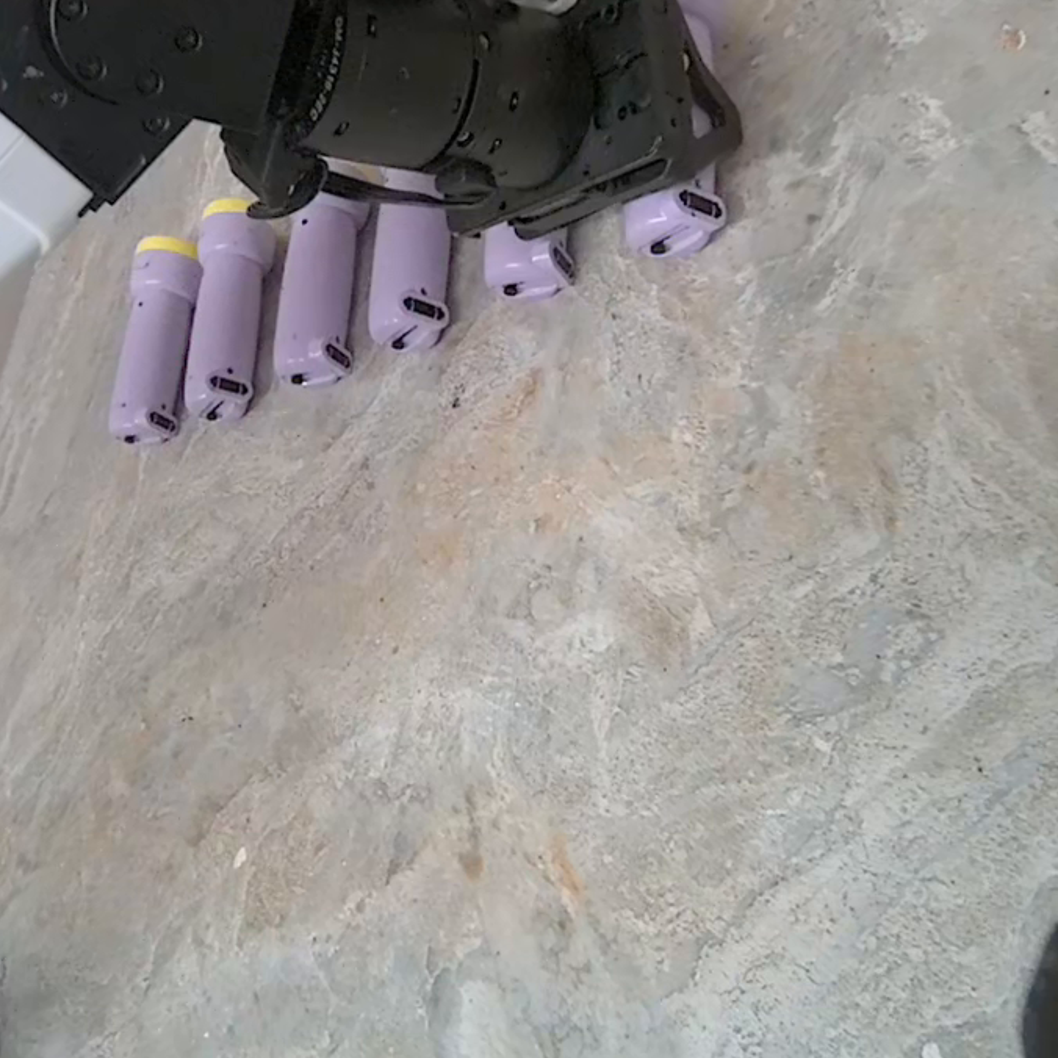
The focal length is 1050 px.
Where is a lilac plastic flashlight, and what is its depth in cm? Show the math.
Pixel: (147, 393)
Edge pixels: (140, 445), (169, 235)
Size in pixels = √((169 - 140)² + (445 - 235)²) = 212 px
Physical size ≈ 12.1 cm
Distance from the camera = focal length · physical size / size in pixels = 1050 · 12.1 / 212 = 59.9 cm
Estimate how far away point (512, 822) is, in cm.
39.2
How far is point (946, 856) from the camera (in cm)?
29.6
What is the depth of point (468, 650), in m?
0.434
